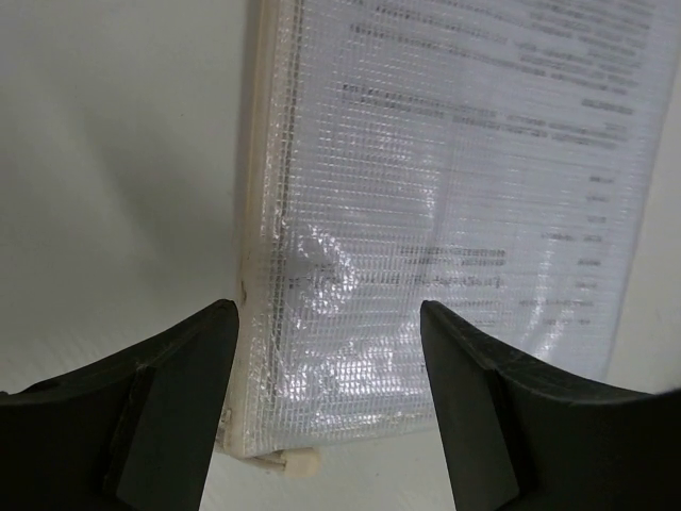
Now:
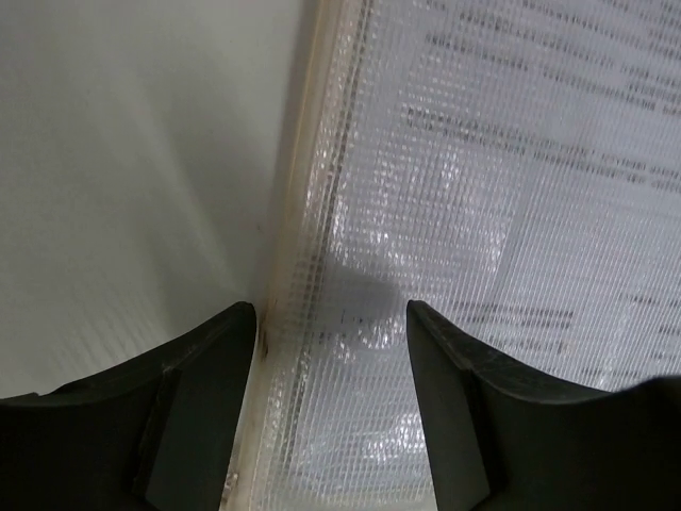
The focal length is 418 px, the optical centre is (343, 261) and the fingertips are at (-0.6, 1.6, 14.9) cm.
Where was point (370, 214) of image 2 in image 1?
[321, 173]
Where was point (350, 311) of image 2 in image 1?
[313, 258]
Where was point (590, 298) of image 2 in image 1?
[516, 238]
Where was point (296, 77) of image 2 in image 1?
[247, 63]
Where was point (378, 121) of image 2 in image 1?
[318, 96]
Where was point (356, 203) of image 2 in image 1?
[308, 165]
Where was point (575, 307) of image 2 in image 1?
[505, 246]
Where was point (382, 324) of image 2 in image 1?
[341, 268]
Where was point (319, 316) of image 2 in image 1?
[287, 264]
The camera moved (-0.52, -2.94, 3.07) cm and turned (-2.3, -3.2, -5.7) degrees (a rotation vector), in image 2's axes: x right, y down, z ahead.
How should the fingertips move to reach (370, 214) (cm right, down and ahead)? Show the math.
Same point in image 1: (321, 173)
Lens distortion: small
Corrected for the turn = (321, 173) rotated by (2.3, 3.2, 5.7) degrees = (354, 155)
Disparity in y = 155 - 214 = -59 px
Pixels from centre = 155 - 261 = -106 px
Depth = (focal length * move down - pixels from centre * move ahead) / disparity = (418 * (-2.94) - (-106) * 3.07) / (-59) = (-1228.92 - (-325.42)) / (-59) = -903.5 / (-59) = 15.3 cm
Right of the camera = (x - centre x) * depth / focal length = (370 - 343) * 15.3 / 418 = 1.0 cm
Down from the camera = (y - centre y) * depth / focal length = (214 - 261) * 15.3 / 418 = -1.7 cm
Offset = (right, down, depth) - fingertips = (1.0, -1.7, 15.3) - (-0.6, 1.6, 14.9) = (1.6, -3.3, 0.4) cm
Between the fingers? no
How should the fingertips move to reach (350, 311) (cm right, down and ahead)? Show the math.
Same point in image 1: (313, 258)
Lens distortion: small
Corrected for the turn = (313, 258) rotated by (2.3, 3.2, 5.7) degrees = (338, 239)
Disparity in y = 239 - 311 = -72 px
Pixels from centre = 239 - 261 = -22 px
Depth = (focal length * move down - pixels from centre * move ahead) / disparity = (418 * (-2.94) - (-22) * 3.07) / (-72) = (-1228.92 - (-67.54)) / (-72) = -1161.38 / (-72) = 16.1 cm
Right of the camera = (x - centre x) * depth / focal length = (350 - 343) * 16.1 / 418 = 0.3 cm
Down from the camera = (y - centre y) * depth / focal length = (311 - 261) * 16.1 / 418 = 1.9 cm
Offset = (right, down, depth) - fingertips = (0.3, 1.9, 16.1) - (-0.6, 1.6, 14.9) = (0.9, 0.3, 1.2) cm
Between the fingers? maybe
